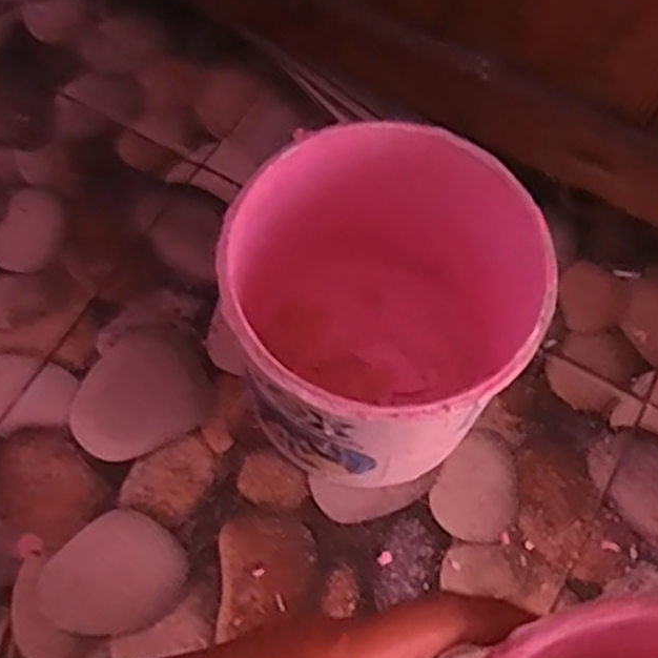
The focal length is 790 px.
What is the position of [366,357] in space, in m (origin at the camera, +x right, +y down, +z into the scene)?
(0.028, 0.022, 0.592)

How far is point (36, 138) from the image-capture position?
0.675m

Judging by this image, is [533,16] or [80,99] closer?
[533,16]

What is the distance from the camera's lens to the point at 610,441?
0.583 m

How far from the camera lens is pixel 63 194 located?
2.149 feet

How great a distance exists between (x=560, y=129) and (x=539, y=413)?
0.205 meters

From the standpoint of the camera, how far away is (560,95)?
19.54 inches

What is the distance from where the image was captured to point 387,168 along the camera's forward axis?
0.507 meters

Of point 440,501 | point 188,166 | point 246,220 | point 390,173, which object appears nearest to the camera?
point 246,220

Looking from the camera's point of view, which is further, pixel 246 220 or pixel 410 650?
pixel 246 220

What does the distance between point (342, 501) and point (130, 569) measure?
151 mm

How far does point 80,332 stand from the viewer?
1.983 ft

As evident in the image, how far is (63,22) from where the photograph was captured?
0.710 metres

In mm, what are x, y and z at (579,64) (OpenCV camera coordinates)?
(149, -157, 472)

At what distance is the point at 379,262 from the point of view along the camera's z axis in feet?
1.891

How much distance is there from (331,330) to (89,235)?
0.209 meters

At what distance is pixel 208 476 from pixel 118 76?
15.69 inches

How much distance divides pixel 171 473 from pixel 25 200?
0.262 m

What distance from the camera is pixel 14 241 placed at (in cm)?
63.1

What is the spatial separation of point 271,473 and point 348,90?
302mm

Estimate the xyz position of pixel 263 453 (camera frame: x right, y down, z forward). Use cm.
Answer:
(-4.7, 9.0, 57.2)

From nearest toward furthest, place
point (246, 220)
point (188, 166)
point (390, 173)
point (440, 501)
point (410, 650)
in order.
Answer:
point (410, 650)
point (246, 220)
point (390, 173)
point (440, 501)
point (188, 166)

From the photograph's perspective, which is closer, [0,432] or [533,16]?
[533,16]
